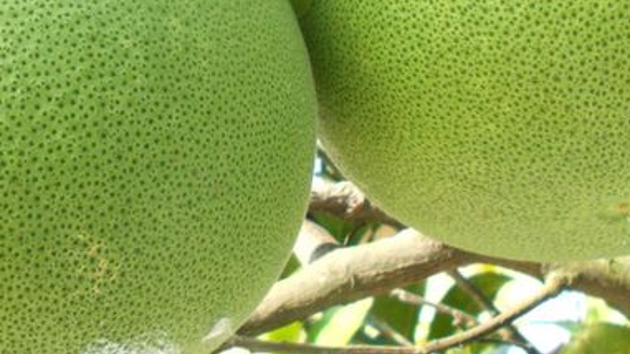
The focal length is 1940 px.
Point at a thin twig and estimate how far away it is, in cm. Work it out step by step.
Location: (412, 348)
Opposite edges: (227, 344), (558, 291)
Apparent size = sqrt((558 - 227)^2 + (344 - 291)^2) = 335 px
True size: about 16.5 cm
Depth = focal length * true size / apparent size = 1940 * 16.5 / 335 = 95.6 cm
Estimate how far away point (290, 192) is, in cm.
68.8
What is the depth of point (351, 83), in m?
0.711
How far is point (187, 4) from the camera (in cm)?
66.0
